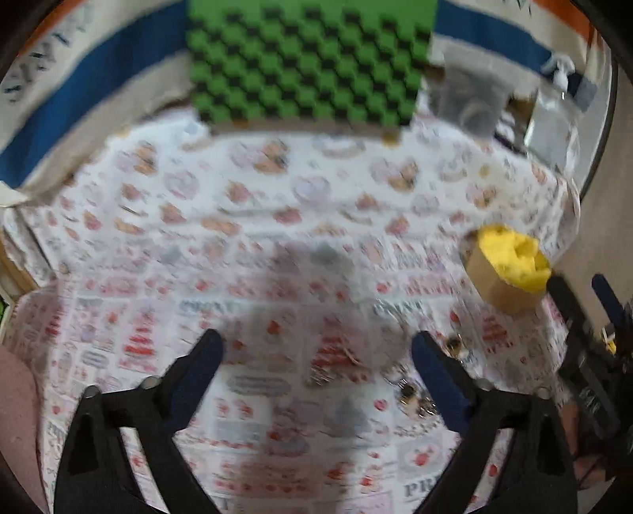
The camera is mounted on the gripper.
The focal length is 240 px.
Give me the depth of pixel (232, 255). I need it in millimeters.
245 millimeters
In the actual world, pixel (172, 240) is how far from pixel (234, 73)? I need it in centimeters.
20.7 centimeters
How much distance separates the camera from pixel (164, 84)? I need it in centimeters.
15.6 centimeters
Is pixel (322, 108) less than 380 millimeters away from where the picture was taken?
Yep
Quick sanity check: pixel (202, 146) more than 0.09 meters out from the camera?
Yep
